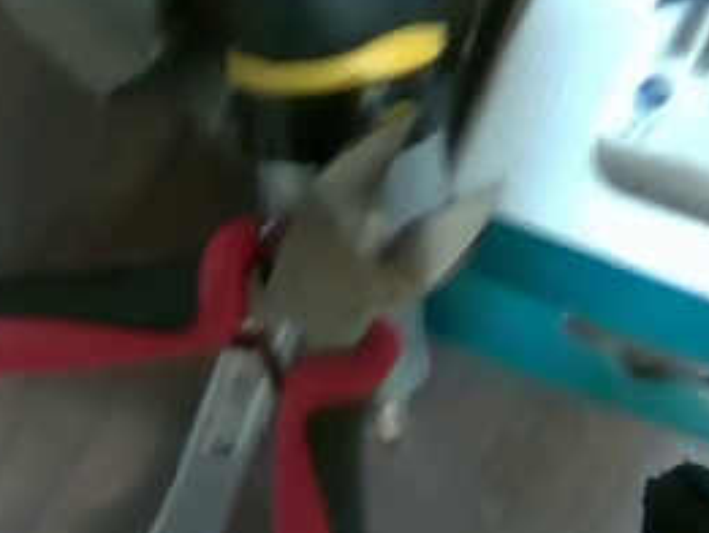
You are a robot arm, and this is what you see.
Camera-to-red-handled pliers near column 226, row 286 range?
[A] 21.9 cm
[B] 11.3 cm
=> B
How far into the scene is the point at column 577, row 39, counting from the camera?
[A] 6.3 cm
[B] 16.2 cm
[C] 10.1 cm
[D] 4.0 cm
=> C
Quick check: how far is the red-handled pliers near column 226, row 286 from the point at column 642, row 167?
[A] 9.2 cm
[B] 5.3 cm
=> B
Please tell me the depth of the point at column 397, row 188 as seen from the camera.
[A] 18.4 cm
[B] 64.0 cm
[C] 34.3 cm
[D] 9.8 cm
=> D
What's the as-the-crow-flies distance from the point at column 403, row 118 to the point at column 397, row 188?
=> 0.9 cm.
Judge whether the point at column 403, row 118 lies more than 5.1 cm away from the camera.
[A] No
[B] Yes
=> B
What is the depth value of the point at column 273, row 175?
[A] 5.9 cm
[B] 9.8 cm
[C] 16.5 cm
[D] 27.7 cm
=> B
